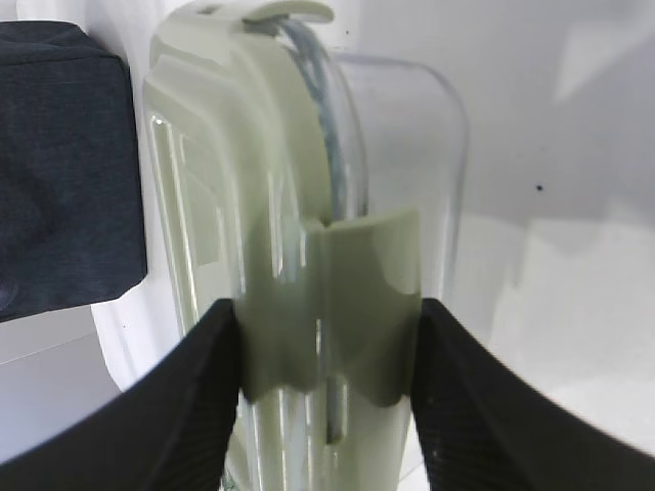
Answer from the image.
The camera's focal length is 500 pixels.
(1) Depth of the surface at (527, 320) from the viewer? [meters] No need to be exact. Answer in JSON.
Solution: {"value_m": 0.14}
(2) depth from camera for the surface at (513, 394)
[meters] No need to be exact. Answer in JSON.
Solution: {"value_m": 0.08}
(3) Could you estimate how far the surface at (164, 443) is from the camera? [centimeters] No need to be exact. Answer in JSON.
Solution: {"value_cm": 7}
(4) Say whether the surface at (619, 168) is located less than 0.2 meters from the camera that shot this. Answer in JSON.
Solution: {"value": true}
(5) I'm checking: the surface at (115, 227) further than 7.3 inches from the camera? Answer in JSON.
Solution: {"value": true}
